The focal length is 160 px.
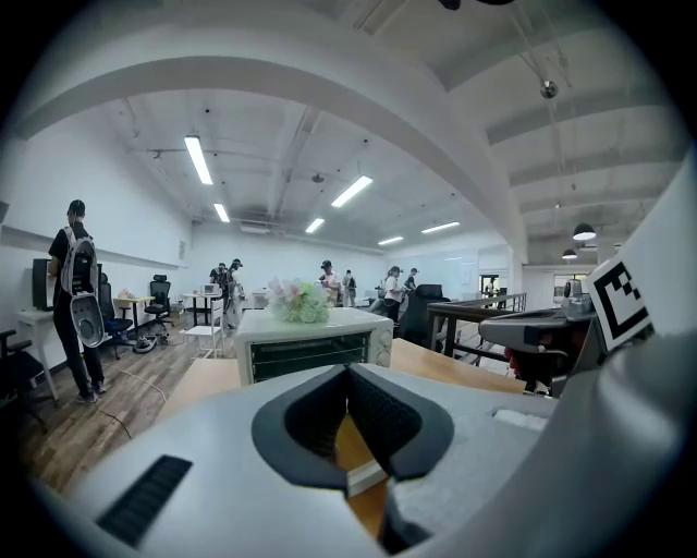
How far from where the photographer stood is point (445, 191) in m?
3.54

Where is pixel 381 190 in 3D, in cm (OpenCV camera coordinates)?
(88.1, -228.2, 377.7)

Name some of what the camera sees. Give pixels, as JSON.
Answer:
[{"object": "white bar", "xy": [366, 475]}, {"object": "toaster oven", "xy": [316, 342]}]

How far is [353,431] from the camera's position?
0.33m

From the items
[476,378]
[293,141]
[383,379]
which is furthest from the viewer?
[293,141]

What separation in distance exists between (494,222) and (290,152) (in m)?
3.62

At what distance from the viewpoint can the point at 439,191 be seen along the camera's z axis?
357.9 centimetres

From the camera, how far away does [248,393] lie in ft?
0.20

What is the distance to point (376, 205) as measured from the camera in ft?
14.61

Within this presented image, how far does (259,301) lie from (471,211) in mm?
6813

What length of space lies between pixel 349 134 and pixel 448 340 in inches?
123.78

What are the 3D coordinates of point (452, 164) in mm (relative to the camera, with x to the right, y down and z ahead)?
(892, -989, 1077)

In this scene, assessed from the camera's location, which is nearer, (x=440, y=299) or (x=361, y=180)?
(x=440, y=299)

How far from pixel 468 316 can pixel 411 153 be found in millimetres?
1223

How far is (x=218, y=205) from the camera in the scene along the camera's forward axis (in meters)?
3.05

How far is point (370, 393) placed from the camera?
79 mm

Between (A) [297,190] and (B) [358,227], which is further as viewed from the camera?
(B) [358,227]

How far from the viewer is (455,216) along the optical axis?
168.22 inches
